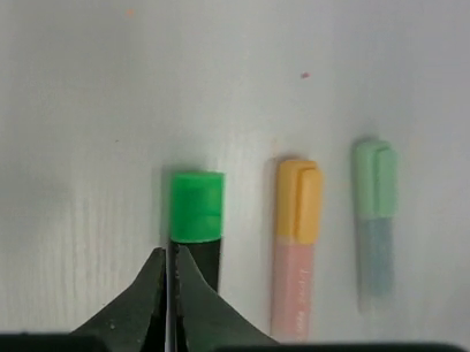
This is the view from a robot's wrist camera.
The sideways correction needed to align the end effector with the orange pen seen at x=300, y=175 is 7 cm to the right.
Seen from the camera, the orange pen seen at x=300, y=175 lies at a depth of 24 cm.
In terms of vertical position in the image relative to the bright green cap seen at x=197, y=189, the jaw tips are further down.
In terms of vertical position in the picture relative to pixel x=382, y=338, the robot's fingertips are further up.
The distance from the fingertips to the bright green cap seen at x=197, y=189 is 7 cm.
